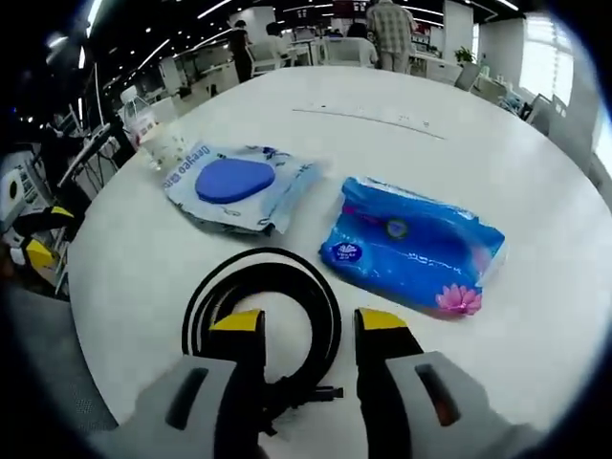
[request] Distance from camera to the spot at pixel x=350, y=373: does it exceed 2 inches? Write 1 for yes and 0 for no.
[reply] 1
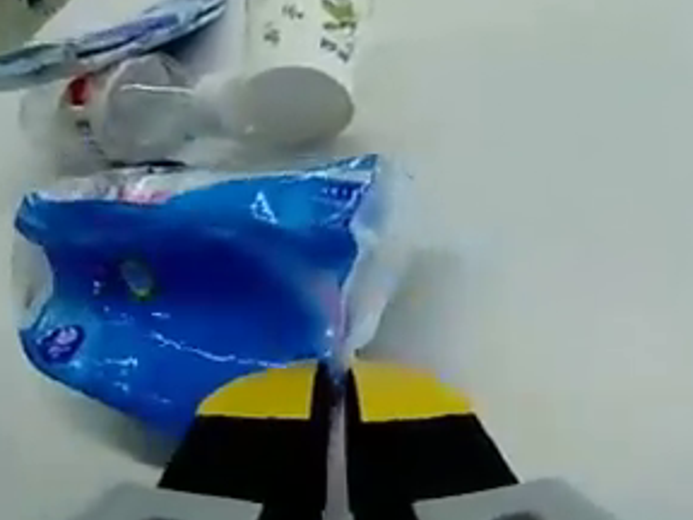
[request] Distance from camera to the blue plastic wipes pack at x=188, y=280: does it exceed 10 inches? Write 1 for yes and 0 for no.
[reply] 0
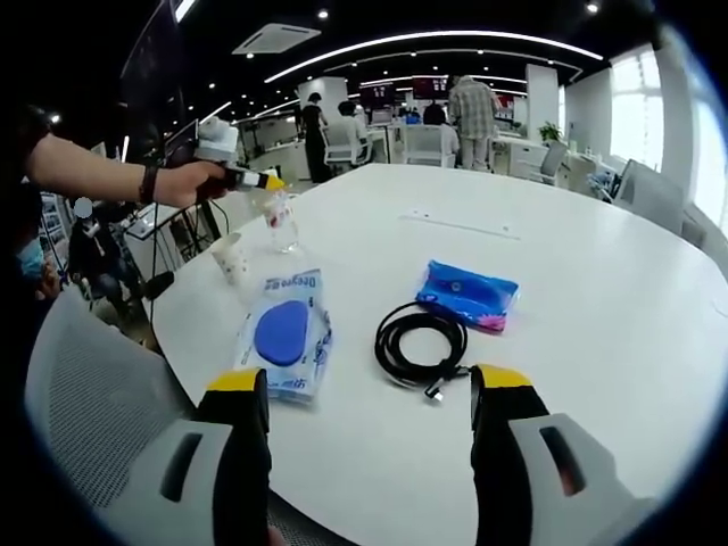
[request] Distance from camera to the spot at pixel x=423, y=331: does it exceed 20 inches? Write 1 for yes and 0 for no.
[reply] 0
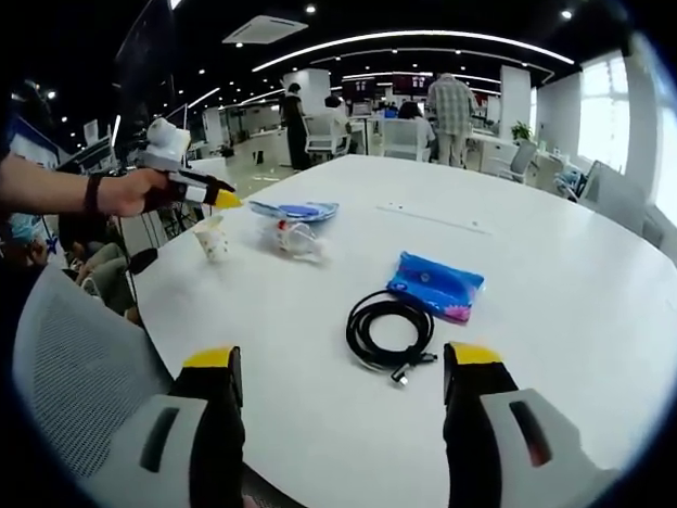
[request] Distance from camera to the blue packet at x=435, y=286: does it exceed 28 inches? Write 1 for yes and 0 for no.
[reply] 0
